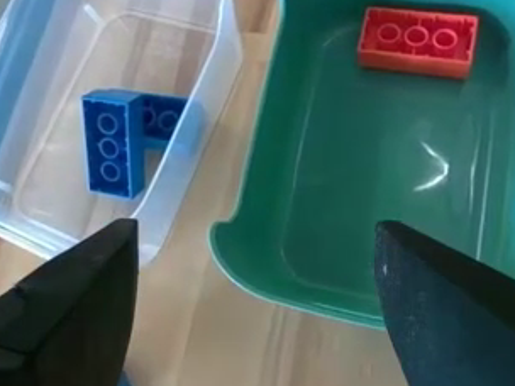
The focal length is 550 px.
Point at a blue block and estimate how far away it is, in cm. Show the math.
Position in the image: (112, 110)
Edge pixels: (111, 90), (114, 195)
Apparent size = sqrt((114 - 111)^2 + (195 - 90)^2) = 105 px
True size: about 6.7 cm
Depth = focal length * true size / apparent size = 550 * 6.7 / 105 = 35.1 cm
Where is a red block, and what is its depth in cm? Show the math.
Position in the image: (412, 43)
Edge pixels: (361, 35), (474, 48)
Apparent size = sqrt((474 - 361)^2 + (48 - 35)^2) = 114 px
True size: about 6.4 cm
Depth = focal length * true size / apparent size = 550 * 6.4 / 114 = 30.9 cm
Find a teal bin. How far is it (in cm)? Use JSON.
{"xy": [427, 153], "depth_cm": 31.7}
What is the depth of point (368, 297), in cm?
29.9
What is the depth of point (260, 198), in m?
0.308
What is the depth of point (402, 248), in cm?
9.3
